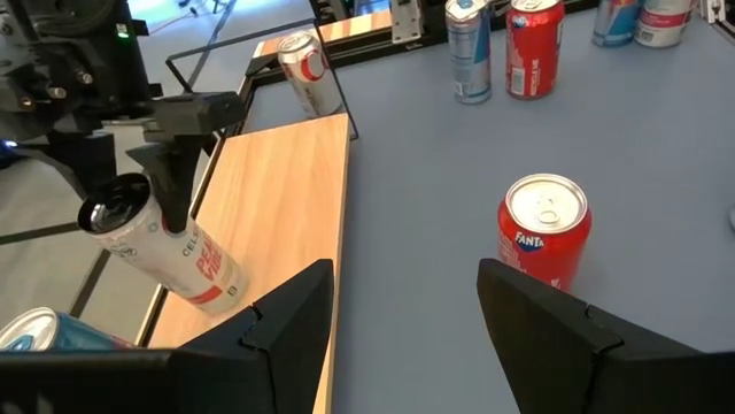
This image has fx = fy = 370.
Q: If the camera image were flipped horizontally, on which side of the red can located at (542, 231) would the white held can located at (173, 253) appear, right or left?
A: right
Q: Would the red can located at (542, 231) have to move leftward in the picture to reach its centre?
A: yes
